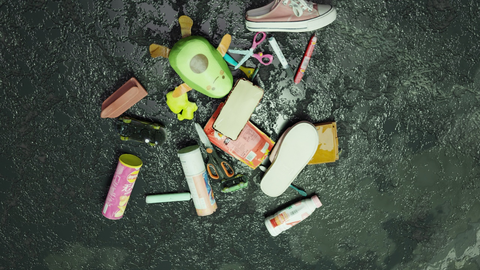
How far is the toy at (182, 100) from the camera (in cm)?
101.6
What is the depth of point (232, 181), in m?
1.096
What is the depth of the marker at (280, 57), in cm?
97.9
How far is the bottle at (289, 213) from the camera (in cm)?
115.4
